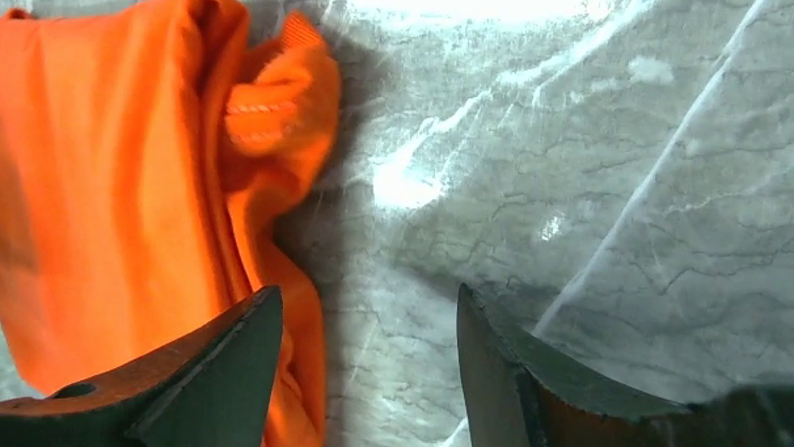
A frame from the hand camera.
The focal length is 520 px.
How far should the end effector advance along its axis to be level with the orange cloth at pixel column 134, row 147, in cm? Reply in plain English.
The along-axis distance from the fingertips to the orange cloth at pixel column 134, row 147 works out to 4.5 centimeters.

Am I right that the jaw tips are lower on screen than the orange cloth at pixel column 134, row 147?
Yes.

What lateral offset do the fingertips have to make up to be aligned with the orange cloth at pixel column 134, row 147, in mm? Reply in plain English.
To be in line with the orange cloth at pixel column 134, row 147, the fingertips should slide 75 millimeters left.

